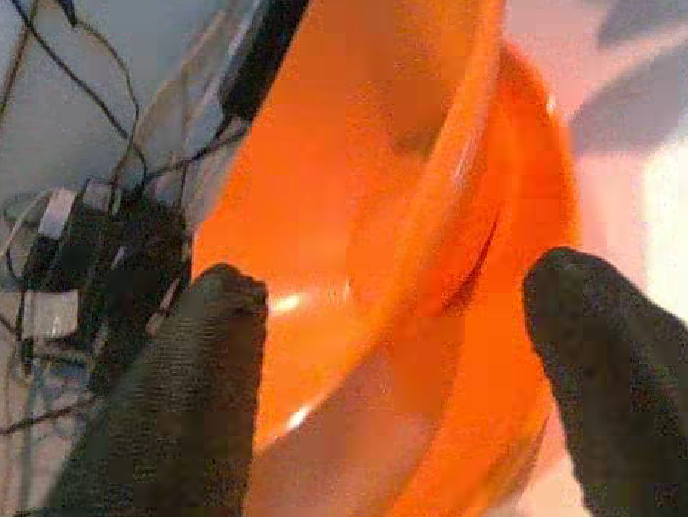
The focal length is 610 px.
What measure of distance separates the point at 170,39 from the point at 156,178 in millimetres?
142

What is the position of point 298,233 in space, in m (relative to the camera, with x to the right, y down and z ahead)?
(-0.022, -0.012, 0.290)

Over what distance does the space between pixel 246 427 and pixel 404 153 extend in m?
0.199

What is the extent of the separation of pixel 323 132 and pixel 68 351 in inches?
16.63

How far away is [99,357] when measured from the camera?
1.354ft

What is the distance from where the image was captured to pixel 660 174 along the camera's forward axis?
0.164m

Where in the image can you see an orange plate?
(520, 338)

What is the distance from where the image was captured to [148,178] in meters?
0.605

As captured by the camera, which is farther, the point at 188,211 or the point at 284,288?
the point at 188,211

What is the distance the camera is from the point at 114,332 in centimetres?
42.2

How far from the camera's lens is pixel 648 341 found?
0.239 ft

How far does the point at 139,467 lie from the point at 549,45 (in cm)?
21.4

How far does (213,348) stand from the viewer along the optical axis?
7.9cm

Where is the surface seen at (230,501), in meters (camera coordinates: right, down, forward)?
(-0.014, 0.029, 0.073)

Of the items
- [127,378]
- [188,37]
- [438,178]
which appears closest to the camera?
[127,378]

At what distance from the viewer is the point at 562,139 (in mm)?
177

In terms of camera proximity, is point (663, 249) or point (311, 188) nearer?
point (663, 249)

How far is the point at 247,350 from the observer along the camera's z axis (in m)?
0.088
